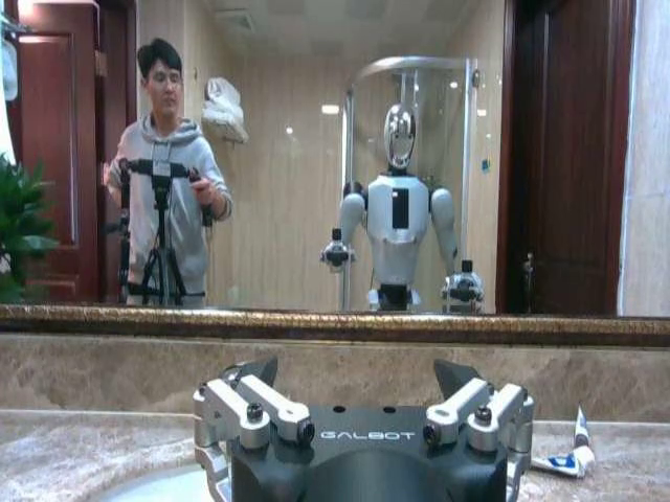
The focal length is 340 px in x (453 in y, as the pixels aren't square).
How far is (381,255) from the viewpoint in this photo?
805mm

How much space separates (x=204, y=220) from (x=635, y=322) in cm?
82.9

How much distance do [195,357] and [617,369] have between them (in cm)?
56.9

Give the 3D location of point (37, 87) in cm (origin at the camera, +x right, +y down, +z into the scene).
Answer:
(-155.3, -66.0, 178.5)

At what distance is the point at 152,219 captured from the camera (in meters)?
0.796

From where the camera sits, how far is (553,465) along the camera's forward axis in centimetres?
37.9

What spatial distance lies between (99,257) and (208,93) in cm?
100.7

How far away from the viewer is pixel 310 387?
1.483 ft

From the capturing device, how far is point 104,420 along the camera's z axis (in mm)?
419

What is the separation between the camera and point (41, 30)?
178.8 cm

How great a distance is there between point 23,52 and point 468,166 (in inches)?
87.07

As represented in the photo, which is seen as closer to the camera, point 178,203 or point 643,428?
point 643,428

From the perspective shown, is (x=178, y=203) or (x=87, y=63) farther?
(x=87, y=63)

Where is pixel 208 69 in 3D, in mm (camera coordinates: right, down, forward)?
(-872, -950, 2320)

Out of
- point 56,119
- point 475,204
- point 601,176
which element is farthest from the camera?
point 56,119

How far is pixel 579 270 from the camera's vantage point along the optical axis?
72.7 centimetres

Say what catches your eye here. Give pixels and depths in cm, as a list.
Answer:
- tube [560,460]: 38.7 cm

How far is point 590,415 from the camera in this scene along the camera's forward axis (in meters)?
0.469
